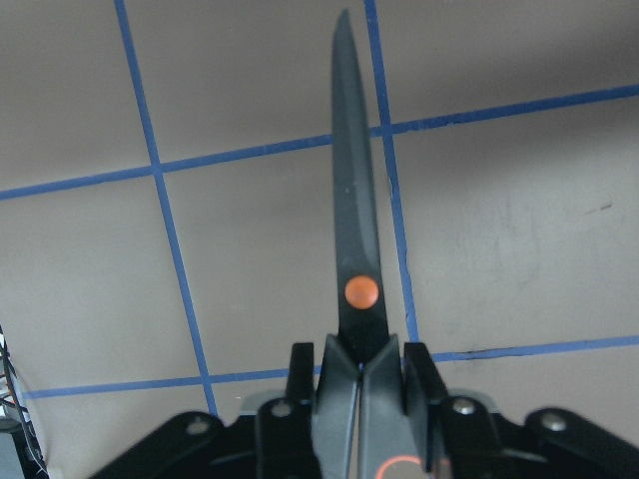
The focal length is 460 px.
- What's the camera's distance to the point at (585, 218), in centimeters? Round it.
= 44
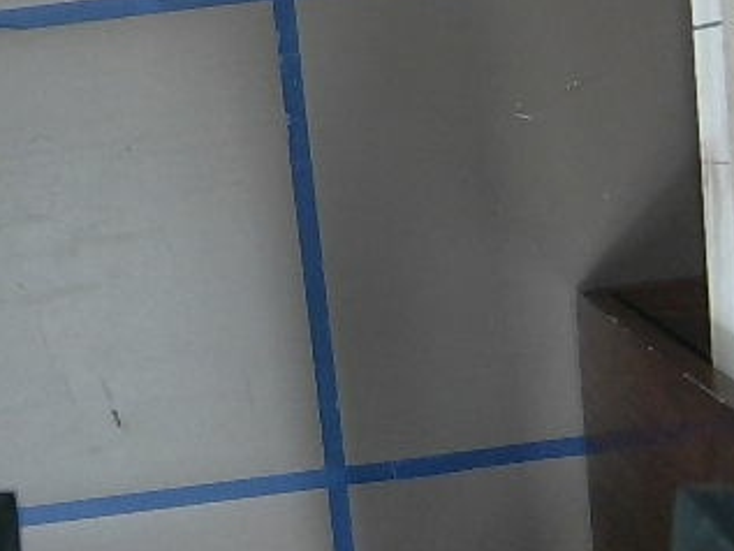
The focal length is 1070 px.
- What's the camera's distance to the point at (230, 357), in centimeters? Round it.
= 51
